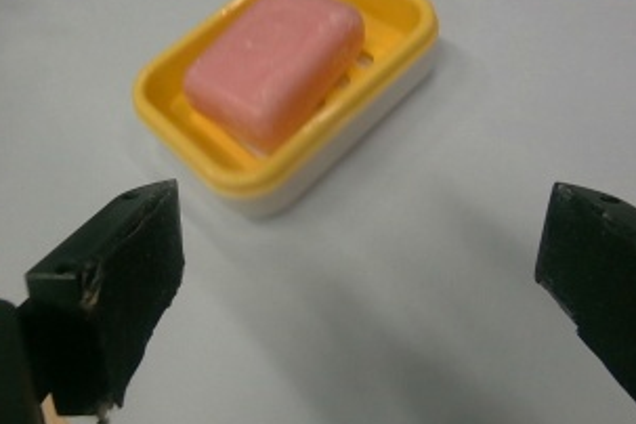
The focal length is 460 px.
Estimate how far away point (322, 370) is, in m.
0.172
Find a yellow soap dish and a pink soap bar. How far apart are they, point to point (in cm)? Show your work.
Yellow soap dish: at (257, 181), depth ≈ 17.5 cm
Pink soap bar: at (261, 78), depth ≈ 19.0 cm
Gap in the image plane ≈ 4.3 cm
Depth gap = 19.0 − 17.5 = 1.5 cm
Distance = √(gap in the image plane² + depth gap²) = √(4.3² + 1.5²) = 4.6 cm
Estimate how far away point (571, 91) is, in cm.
21.4
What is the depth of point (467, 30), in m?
0.241
